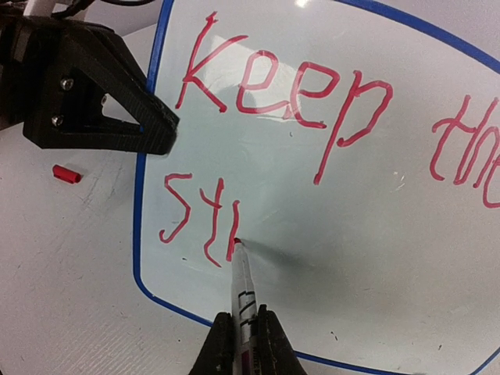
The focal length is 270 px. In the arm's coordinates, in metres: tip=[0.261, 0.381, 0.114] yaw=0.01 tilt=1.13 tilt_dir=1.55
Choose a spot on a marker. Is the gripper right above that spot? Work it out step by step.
Marker: at (244, 285)
Where the gripper would land: (249, 325)
Offset right in the image ≈ -0.002 m
Offset up in the image ≈ 0.018 m
Image right, in the arm's axes = (cos(yaw), sin(yaw)) = (cos(0.01), sin(0.01)) = (1.000, 0.010)
Image up, in the arm's axes = (-sin(yaw), cos(yaw)) = (-0.010, 1.000)
Move = offset right × image right + offset up × image up = -0.002 × (1.000, 0.010) + 0.018 × (-0.010, 1.000) = (-0.002, 0.018) m
Goal = tip + move = (0.261, 0.381) + (-0.002, 0.018) = (0.259, 0.399) m
Distance to move = √((-0.002)² + 0.018²) = 0.018 m
Lined up (within 0.02 m)? 0.018 < 0.02, so yes
